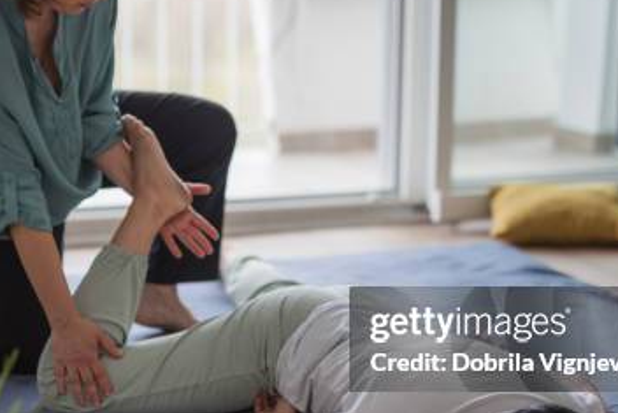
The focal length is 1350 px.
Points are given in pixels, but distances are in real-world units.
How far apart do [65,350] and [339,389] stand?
47 centimetres

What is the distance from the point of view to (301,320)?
2.22 meters

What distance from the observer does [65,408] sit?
2.33 meters

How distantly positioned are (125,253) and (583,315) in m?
1.12

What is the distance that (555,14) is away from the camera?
4.15 meters

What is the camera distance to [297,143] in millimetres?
4888

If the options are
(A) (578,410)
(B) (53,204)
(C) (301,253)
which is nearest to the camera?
(A) (578,410)

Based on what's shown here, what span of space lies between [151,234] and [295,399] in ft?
1.34

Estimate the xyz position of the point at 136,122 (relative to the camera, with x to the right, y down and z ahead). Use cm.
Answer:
(-33, -16, 257)

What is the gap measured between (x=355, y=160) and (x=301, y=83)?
34cm

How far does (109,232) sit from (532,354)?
1.66 m

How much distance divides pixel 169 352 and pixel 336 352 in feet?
1.02

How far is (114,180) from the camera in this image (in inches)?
99.1

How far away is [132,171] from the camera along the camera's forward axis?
2491 mm

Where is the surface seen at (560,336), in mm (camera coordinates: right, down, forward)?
(501, 259, 2702)

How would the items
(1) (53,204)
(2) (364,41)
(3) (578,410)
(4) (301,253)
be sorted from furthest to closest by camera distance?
(2) (364,41)
(4) (301,253)
(1) (53,204)
(3) (578,410)

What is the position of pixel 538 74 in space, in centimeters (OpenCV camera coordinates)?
(70, -40, 416)

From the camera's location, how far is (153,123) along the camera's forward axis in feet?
9.10

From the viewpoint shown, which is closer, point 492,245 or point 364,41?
point 492,245

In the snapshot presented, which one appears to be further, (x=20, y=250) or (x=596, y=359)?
(x=596, y=359)

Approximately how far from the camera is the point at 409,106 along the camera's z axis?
4.04 m

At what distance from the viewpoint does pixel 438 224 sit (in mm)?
4019

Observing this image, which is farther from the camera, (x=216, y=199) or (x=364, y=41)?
(x=364, y=41)
